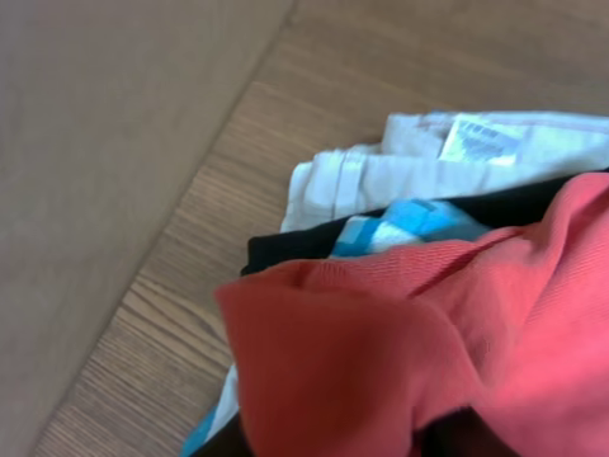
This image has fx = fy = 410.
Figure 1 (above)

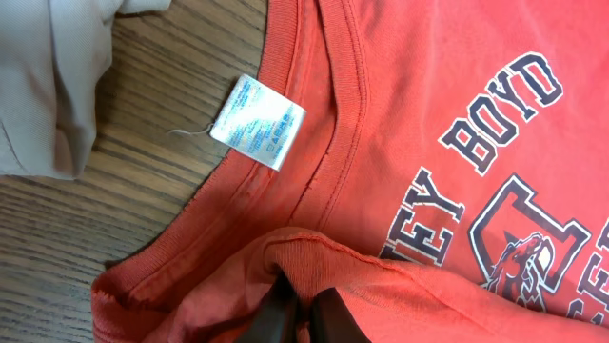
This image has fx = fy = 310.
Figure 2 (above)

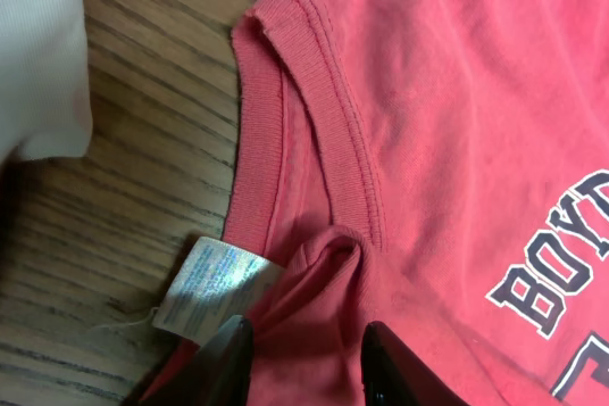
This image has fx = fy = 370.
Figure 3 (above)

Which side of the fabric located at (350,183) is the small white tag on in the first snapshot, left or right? right
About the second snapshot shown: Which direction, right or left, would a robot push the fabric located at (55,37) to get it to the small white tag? right
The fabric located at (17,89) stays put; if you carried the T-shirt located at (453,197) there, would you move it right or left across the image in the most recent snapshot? left
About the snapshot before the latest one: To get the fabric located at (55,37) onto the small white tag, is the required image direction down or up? down
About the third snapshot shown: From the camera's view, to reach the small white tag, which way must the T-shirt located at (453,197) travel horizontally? left
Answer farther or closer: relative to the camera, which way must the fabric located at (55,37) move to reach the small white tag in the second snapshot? farther
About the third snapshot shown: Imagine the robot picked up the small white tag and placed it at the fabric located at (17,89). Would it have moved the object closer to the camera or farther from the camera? closer
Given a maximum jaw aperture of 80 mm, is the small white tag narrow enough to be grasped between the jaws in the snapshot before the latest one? yep
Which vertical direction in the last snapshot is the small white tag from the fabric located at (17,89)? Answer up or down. down
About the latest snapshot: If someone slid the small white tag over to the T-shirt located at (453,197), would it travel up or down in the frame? up
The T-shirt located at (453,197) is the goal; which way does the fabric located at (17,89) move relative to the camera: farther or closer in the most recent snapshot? farther
